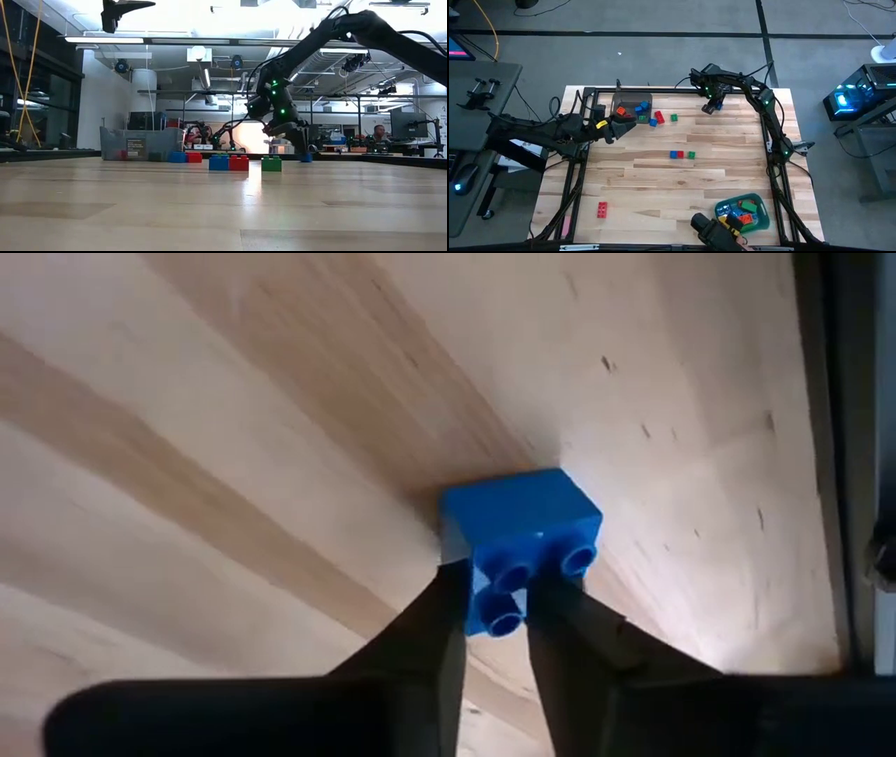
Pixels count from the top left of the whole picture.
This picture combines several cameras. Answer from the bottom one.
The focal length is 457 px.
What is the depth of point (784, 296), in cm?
9.4
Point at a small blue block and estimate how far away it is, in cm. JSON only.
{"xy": [521, 539], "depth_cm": 9.4}
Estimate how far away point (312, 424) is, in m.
0.10
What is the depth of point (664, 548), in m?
0.14
